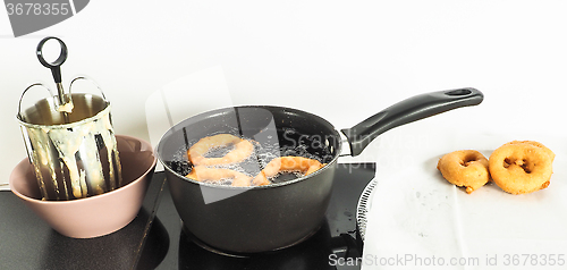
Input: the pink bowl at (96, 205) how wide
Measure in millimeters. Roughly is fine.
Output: 137 mm
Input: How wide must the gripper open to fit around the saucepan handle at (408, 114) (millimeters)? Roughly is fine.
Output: 26 mm
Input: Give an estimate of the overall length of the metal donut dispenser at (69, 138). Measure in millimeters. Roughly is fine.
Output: 181 mm
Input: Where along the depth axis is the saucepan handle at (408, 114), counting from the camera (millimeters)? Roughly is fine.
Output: 743 mm
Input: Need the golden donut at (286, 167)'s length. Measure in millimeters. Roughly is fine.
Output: 79 mm
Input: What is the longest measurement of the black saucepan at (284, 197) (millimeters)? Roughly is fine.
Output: 348 mm
